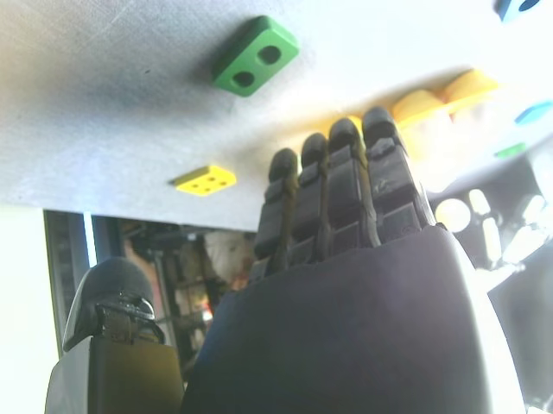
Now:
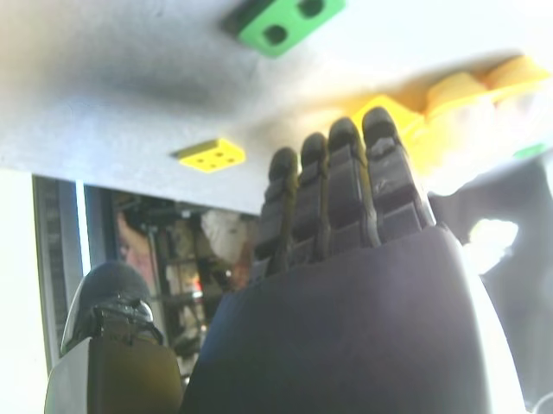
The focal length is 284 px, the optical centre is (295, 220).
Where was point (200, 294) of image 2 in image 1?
[210, 316]
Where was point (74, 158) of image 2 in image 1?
[82, 192]
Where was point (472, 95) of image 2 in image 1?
[430, 109]
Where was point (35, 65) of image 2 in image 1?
[47, 118]
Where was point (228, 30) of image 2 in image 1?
[204, 79]
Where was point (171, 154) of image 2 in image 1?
[168, 182]
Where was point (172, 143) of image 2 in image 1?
[168, 172]
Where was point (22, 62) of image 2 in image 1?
[36, 117]
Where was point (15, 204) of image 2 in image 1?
[29, 238]
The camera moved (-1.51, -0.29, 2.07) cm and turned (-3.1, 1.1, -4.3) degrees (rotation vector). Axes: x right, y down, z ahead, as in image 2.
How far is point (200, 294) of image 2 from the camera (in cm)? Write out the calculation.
Match in image 1: (210, 316)
Lens distortion: small
Corrected for the turn = (210, 316) rotated by (3.1, -1.1, 4.3) degrees = (199, 293)
Disparity in x = 199 - 200 = -1 px, too small to triangulate
Depth by eye: about 154.0 cm
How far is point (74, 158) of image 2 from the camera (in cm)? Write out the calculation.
Match in image 1: (82, 192)
Lens distortion: small
Corrected for the turn = (82, 192) rotated by (3.1, -1.1, 4.3) degrees = (75, 159)
Disparity in x = 75 - 74 = 1 px, too small to triangulate
Depth by eye: about 21.2 cm
